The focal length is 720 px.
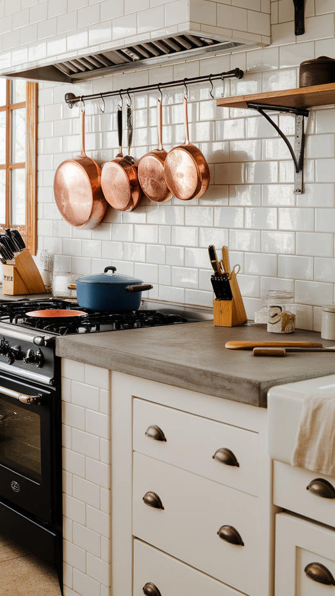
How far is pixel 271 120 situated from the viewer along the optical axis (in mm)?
2457

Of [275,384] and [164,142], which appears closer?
[275,384]

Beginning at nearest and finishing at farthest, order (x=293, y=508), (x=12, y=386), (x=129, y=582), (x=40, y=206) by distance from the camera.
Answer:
(x=293, y=508) → (x=129, y=582) → (x=12, y=386) → (x=40, y=206)

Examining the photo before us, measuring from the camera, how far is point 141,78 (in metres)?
3.21

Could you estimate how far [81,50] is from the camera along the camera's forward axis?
2.78 m

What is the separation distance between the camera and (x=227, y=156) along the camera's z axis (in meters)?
2.81

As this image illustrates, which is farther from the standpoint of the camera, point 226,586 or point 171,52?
point 171,52

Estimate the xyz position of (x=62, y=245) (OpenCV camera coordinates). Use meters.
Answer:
(-0.56, -0.28, 3.79)

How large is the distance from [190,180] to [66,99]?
42.2 inches

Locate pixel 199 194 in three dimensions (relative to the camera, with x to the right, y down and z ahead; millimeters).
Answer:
(128, -413, 2834)

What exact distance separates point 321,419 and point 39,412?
49.6 inches

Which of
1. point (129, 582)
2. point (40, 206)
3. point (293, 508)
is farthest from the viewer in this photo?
point (40, 206)

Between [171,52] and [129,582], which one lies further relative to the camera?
[171,52]

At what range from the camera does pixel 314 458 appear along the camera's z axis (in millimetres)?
1587

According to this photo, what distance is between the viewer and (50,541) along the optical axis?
256 centimetres

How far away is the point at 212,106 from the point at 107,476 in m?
1.50

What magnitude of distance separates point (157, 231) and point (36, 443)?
3.58ft

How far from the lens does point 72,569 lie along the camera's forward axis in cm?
251

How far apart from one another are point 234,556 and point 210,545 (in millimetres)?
89

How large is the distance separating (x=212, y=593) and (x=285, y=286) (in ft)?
3.61

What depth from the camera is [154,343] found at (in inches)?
89.8

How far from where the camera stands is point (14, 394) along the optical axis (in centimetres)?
261

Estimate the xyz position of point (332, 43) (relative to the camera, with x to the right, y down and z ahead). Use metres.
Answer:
(0.56, -0.87, 2.40)
